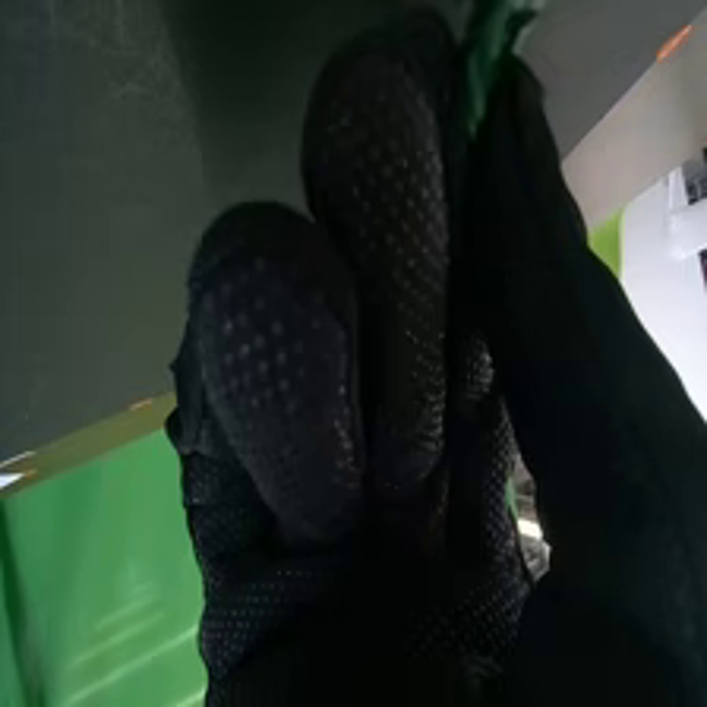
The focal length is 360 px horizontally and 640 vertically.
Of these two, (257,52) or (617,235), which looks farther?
(617,235)

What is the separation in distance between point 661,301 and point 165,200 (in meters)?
3.306

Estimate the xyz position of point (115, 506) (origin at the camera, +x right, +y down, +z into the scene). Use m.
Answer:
(-0.786, 0.284, 1.150)

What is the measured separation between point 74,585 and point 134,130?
138.6 cm

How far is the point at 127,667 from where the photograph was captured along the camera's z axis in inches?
44.80

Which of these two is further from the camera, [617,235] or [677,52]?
[617,235]

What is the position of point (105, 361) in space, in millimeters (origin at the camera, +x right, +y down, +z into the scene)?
(-150, 3, 212)

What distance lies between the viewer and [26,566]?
3.602 feet

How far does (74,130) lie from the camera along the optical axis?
0.312 ft

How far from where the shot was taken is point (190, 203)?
13.4 cm

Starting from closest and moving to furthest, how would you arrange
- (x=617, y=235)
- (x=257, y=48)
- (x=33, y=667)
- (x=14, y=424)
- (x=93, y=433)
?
(x=257, y=48) < (x=14, y=424) < (x=93, y=433) < (x=33, y=667) < (x=617, y=235)

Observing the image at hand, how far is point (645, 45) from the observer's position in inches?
6.32

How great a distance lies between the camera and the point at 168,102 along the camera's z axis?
0.325 ft

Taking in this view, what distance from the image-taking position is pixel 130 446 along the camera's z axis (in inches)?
45.87

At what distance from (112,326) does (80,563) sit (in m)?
1.264

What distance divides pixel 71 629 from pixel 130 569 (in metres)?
0.191

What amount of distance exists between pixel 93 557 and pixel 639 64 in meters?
1.444

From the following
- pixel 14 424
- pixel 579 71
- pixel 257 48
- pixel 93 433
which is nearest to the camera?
pixel 257 48

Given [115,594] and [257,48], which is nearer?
[257,48]

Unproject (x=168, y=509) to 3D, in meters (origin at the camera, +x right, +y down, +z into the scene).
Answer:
(-0.626, 0.296, 1.180)

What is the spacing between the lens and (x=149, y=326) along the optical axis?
0.200 metres

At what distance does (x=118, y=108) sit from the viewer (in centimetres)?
9.5

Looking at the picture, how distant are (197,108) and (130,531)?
1311 millimetres
